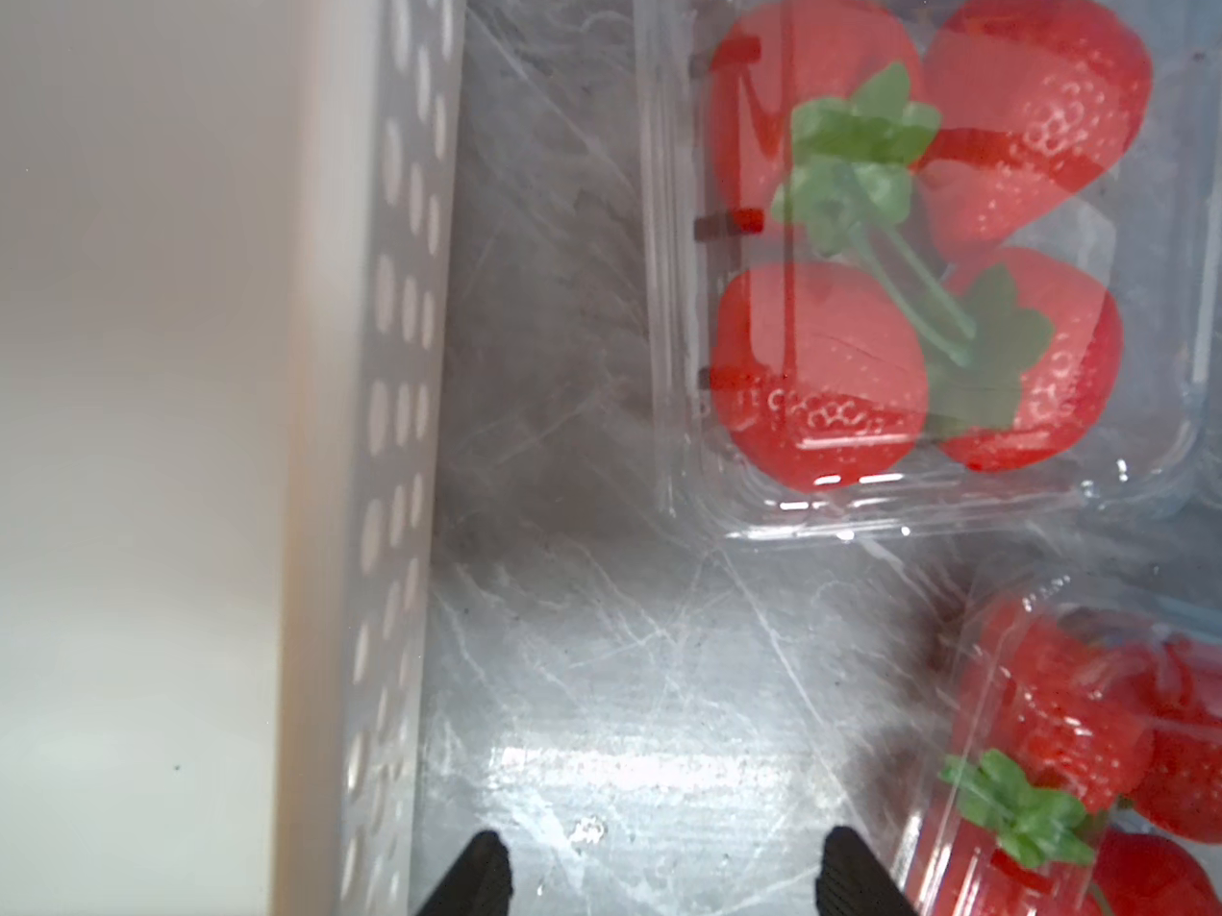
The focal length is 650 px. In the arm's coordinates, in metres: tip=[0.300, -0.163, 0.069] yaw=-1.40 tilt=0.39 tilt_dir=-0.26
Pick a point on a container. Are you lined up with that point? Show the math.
Container: pixel (934, 169)
Going straight down, the gripper lands at: (631, 706)
Gap right in the image ≈ 0.046 m
Gap up in the image ≈ 0.099 m
Image right, in the arm's axes = (cos(yaw), sin(yaw)) = (cos(-1.40), sin(-1.40)) = (0.170, -0.985)
Image up, in the arm's axes = (-sin(yaw), cos(yaw)) = (0.985, 0.170)
Move = gap right × image right + gap up × image up = 0.046 × (0.170, -0.985) + 0.099 × (0.985, 0.170) = (0.105, -0.028) m
New position = tip + move = (0.300, -0.163) + (0.105, -0.028) = (0.405, -0.191) m
Distance to move = √(0.105² + (-0.028)²) = 0.109 m
Lined up (within 0.02 m)? 0.109 ≥ 0.02, so no
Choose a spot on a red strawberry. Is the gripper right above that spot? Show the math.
Red strawberry: pixel (818, 361)
Going straight down, the gripper lands at: (631, 706)
Gap right in the image ≈ 0.028 m
Gap up in the image ≈ 0.069 m
Image right, in the arm's axes = (cos(yaw), sin(yaw)) = (cos(-1.40), sin(-1.40)) = (0.170, -0.985)
Image up, in the arm's axes = (-sin(yaw), cos(yaw)) = (0.985, 0.170)
Move = gap right × image right + gap up × image up = 0.028 × (0.170, -0.985) + 0.069 × (0.985, 0.170) = (0.073, -0.016) m
New position = tip + move = (0.300, -0.163) + (0.073, -0.016) = (0.373, -0.179) m
Distance to move = √(0.073² + (-0.016)²) = 0.075 m
Lined up (within 0.02 m)? 0.075 ≥ 0.02, so no
